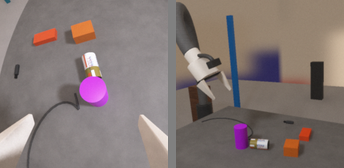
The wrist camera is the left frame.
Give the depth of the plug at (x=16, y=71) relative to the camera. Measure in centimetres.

The camera is 35.3 cm from the plug at (x=16, y=71).

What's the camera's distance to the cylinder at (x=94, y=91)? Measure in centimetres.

The camera is 21.6 cm from the cylinder at (x=94, y=91).

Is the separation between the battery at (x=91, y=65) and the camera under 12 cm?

no

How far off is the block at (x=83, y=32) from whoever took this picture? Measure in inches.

Looks like 12.2 in.

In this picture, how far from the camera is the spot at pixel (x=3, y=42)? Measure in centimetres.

It's about 170.2 cm away.

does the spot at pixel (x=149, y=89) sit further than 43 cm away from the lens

no

